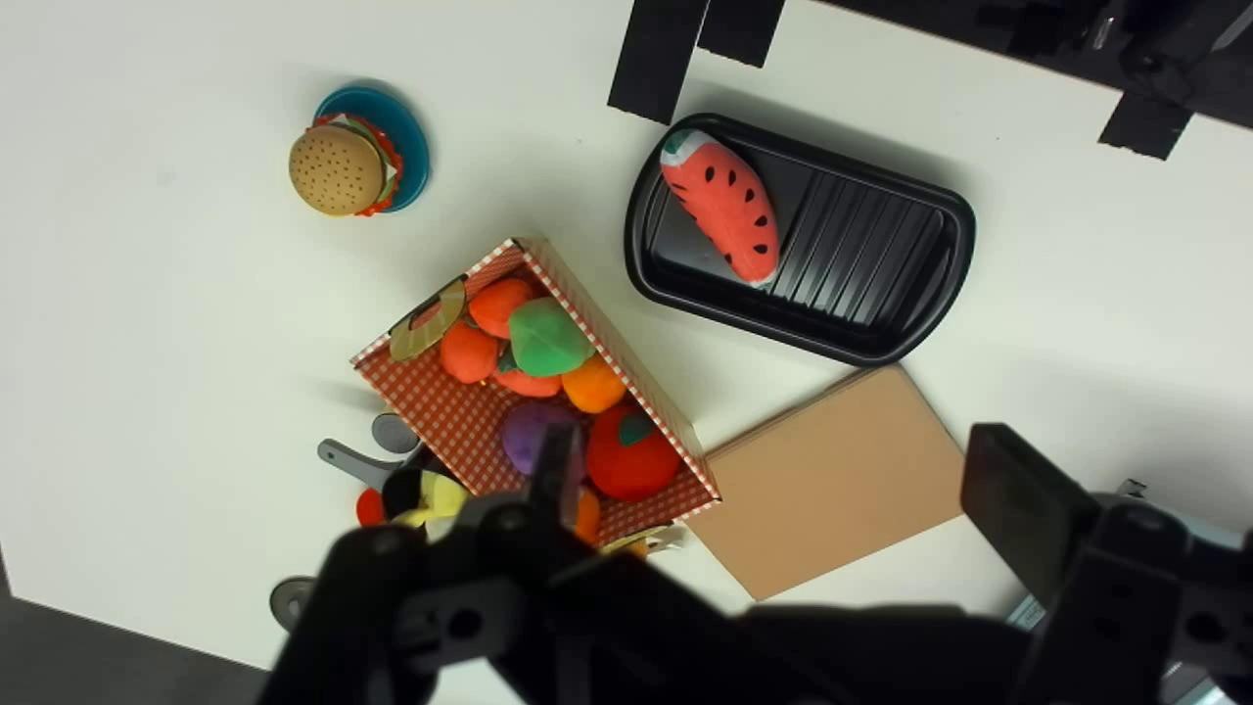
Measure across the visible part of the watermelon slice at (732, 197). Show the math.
Physical size: about 5.6 cm
Edge pixels: (698, 226), (759, 177)
Size in pixels = sqrt((759 - 698)^2 + (226 - 177)^2) = 78 px
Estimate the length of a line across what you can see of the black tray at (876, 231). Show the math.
Physical size: about 14.9 cm
Edge pixels: (765, 335), (826, 152)
Size in pixels = sqrt((826 - 765)^2 + (335 - 152)^2) = 193 px
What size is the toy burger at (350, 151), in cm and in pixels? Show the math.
Physical size: about 9.8 cm
Edge pixels: (291, 151), (427, 151)
Size in pixels = 427 - 291 = 136 px
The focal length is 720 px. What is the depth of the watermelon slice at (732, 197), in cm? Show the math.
Distance from the camera = focal length * physical size / size in pixels = 720 * 5.6 / 78 = 51.7 cm
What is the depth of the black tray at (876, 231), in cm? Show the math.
Distance from the camera = focal length * physical size / size in pixels = 720 * 14.9 / 193 = 55.6 cm
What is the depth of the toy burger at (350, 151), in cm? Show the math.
Distance from the camera = focal length * physical size / size in pixels = 720 * 9.8 / 136 = 51.9 cm
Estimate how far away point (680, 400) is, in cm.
65.3
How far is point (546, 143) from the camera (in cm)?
56.0
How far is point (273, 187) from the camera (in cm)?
60.7
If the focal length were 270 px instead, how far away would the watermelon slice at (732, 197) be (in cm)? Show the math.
Distance from the camera = focal length * physical size / size in pixels = 270 * 5.6 / 78 = 19.4 cm
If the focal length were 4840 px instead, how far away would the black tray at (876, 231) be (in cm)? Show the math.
Distance from the camera = focal length * physical size / size in pixels = 4840 * 14.9 / 193 = 373.7 cm
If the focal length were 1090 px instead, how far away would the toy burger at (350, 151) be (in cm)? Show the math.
Distance from the camera = focal length * physical size / size in pixels = 1090 * 9.8 / 136 = 78.5 cm
